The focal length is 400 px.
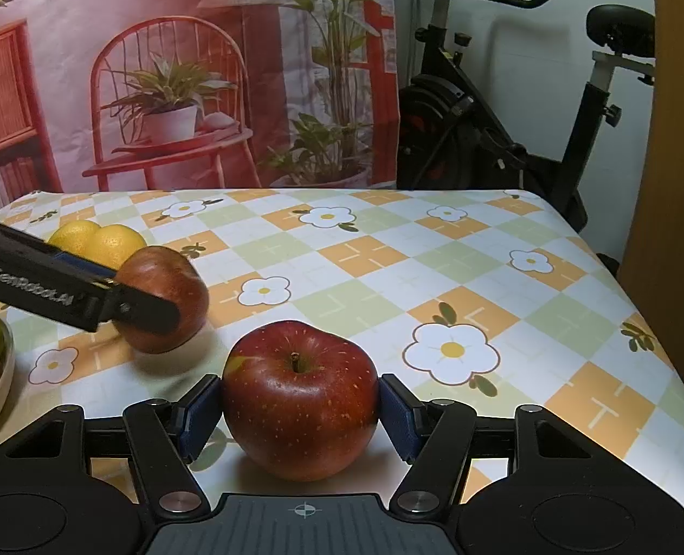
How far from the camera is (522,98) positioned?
1209 mm

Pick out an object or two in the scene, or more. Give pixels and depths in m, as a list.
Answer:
- flowered tablecloth [427,256]: 0.331 m
- darker red apple [299,397]: 0.116 m
- exercise bike [479,110]: 1.103 m
- cream bowl [1,381]: 0.169 m

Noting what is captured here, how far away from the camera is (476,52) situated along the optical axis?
130.5cm

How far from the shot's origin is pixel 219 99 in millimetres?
957

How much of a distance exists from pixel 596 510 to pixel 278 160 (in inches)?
46.01

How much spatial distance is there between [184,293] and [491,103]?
1456 millimetres

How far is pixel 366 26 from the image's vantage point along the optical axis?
106.5 cm

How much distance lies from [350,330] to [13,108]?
97.2cm

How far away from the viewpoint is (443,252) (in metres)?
0.34

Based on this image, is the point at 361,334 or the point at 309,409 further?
the point at 361,334

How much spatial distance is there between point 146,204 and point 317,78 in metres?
0.79

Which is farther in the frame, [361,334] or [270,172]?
[270,172]

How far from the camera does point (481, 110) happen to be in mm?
1098

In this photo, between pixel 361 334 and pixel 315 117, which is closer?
pixel 361 334

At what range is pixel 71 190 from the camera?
83.7 centimetres

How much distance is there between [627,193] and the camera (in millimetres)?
1003

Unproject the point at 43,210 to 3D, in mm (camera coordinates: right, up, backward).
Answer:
(-474, 113, -515)

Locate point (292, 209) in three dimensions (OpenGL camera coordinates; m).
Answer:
(-0.053, 0.074, -0.434)
